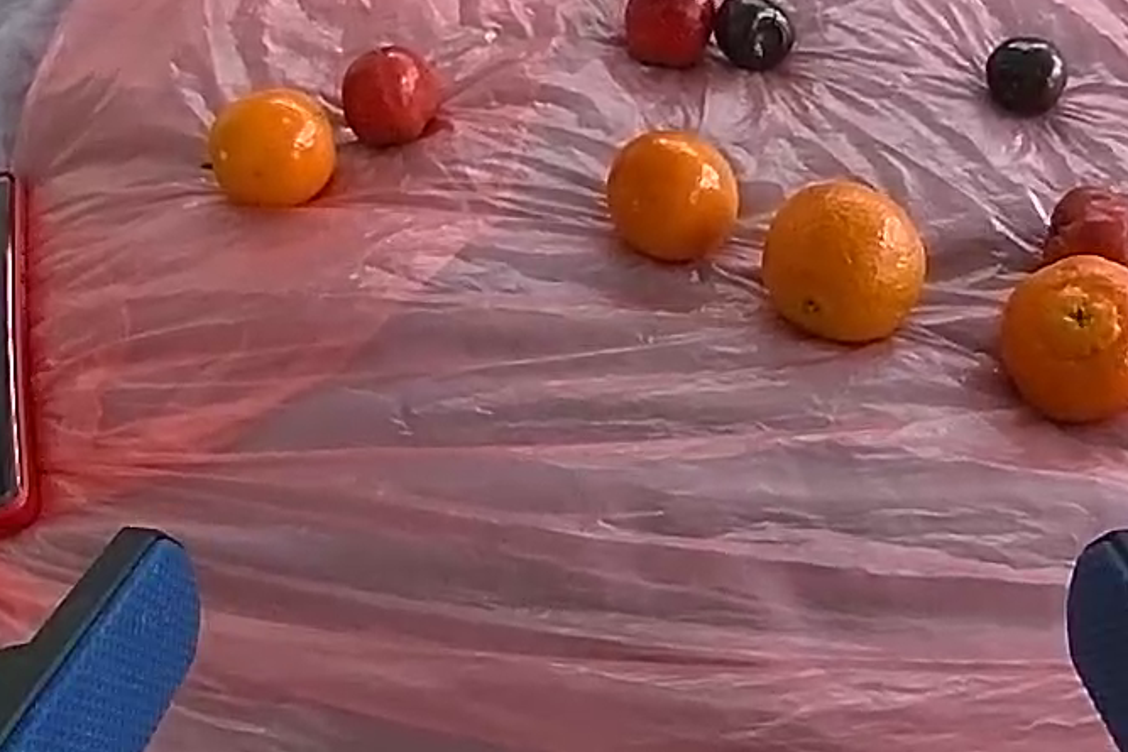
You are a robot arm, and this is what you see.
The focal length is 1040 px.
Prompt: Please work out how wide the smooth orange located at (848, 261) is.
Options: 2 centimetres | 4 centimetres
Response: 4 centimetres

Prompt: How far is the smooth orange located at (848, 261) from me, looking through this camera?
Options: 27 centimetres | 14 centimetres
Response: 27 centimetres

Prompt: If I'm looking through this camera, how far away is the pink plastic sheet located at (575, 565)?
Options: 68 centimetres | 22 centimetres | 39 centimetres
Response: 22 centimetres

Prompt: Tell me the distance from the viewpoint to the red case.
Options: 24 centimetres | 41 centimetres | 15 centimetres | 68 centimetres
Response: 24 centimetres

